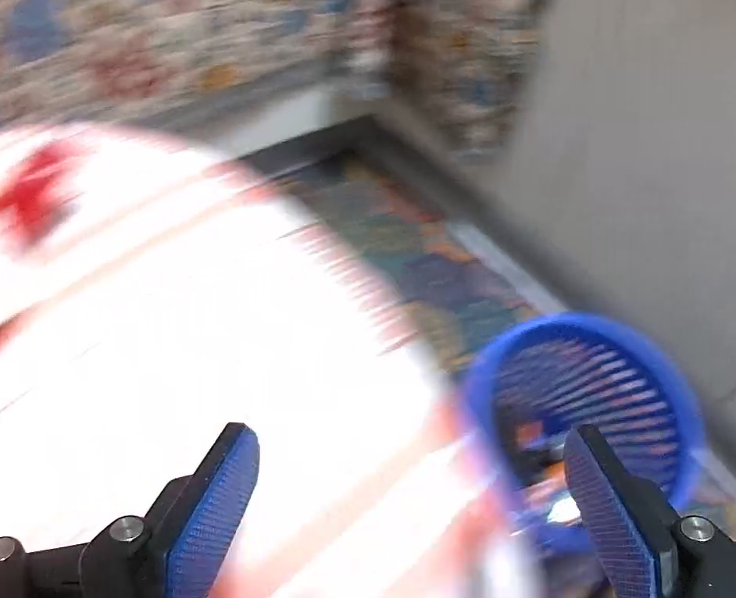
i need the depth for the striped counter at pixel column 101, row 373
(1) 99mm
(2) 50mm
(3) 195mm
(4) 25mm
3
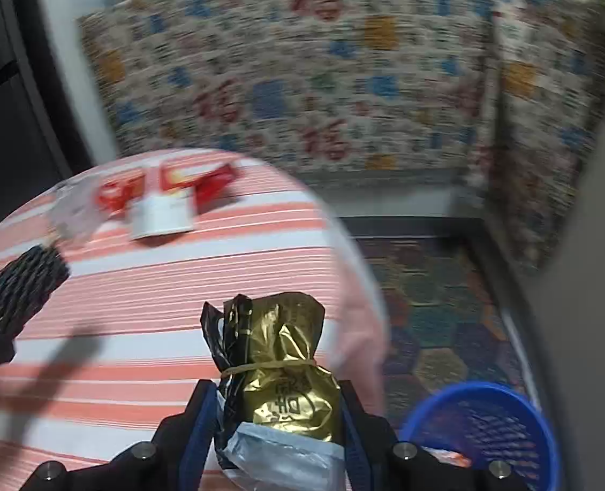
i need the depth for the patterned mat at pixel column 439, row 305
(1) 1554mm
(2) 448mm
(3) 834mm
3
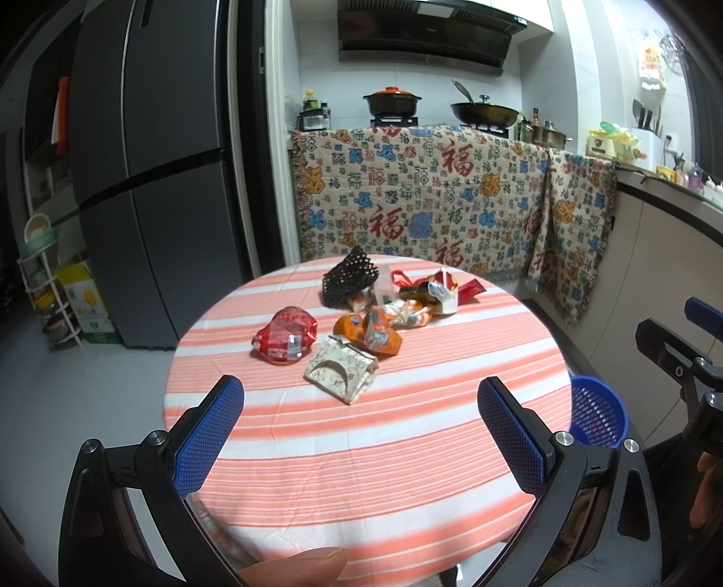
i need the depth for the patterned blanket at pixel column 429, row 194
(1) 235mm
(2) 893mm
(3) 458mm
2
